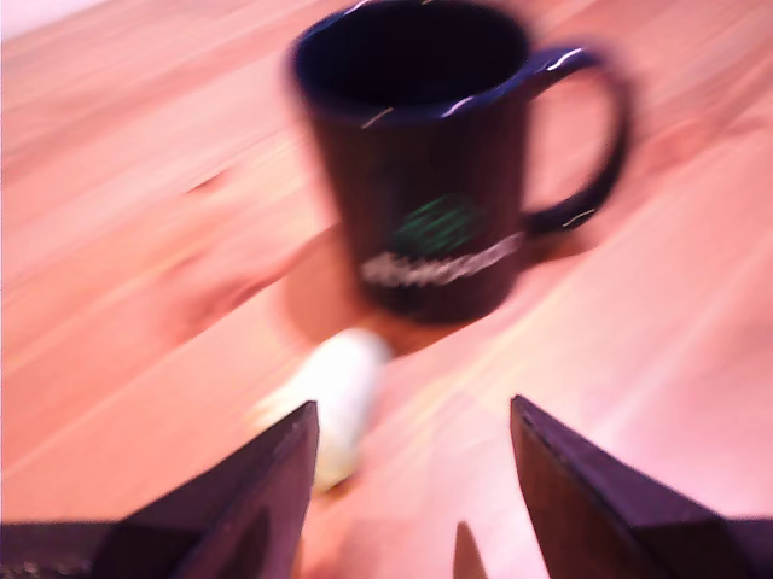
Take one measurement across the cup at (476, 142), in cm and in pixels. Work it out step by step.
Actual span ≈ 10.9 cm
Edge pixels: (329, 187), (631, 96)
Apparent span = √((631 − 329)² + (187 − 96)²) = 315 px
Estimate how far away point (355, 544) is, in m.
0.170
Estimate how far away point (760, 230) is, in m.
0.232
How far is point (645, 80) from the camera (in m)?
0.319
